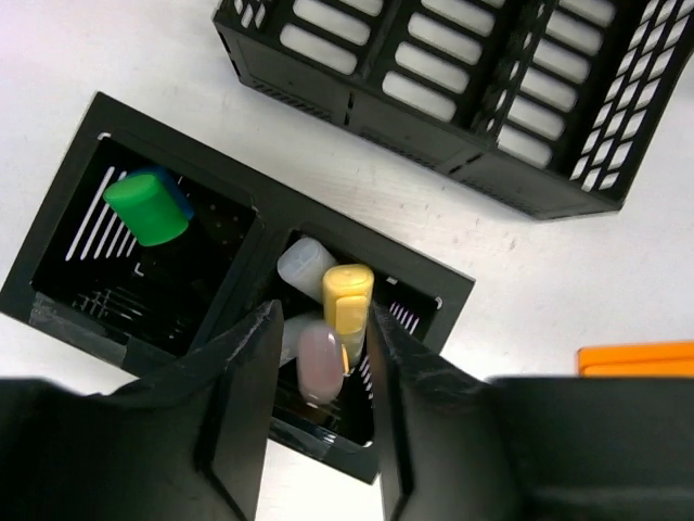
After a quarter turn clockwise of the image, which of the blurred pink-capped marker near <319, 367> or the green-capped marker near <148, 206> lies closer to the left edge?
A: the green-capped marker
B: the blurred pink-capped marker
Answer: B
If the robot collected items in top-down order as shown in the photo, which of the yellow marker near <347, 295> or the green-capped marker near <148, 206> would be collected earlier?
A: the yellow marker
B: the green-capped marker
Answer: B
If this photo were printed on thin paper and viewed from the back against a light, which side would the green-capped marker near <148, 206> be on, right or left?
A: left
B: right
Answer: B
